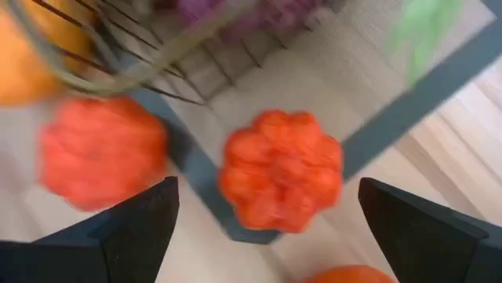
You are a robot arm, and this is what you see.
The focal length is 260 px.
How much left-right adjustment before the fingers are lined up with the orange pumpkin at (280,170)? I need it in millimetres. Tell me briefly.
For the orange pumpkin at (280,170): 8 millimeters to the right.
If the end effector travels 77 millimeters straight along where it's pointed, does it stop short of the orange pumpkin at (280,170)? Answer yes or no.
No
